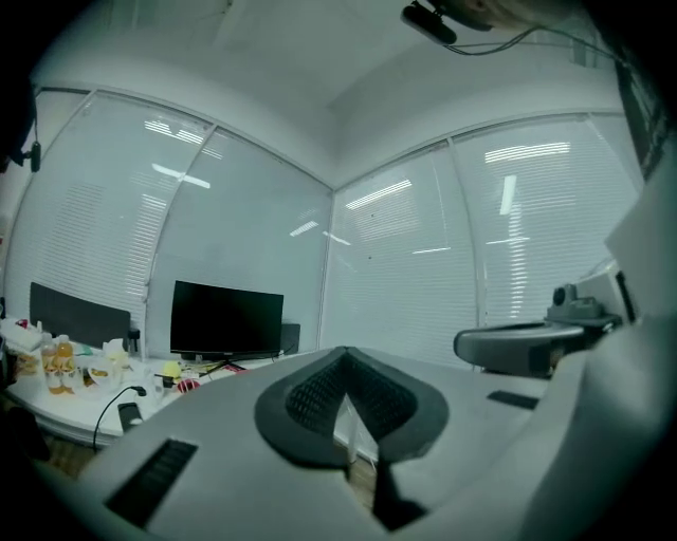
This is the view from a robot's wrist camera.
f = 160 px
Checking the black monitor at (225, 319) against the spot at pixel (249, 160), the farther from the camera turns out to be the spot at pixel (249, 160).
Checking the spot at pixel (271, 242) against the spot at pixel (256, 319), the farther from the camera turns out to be the spot at pixel (271, 242).
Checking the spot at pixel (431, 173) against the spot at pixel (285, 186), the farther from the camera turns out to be the spot at pixel (285, 186).
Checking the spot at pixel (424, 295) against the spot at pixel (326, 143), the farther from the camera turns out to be the spot at pixel (326, 143).
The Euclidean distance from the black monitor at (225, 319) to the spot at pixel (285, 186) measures 111 centimeters.
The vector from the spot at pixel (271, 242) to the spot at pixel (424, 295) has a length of 110 centimeters.
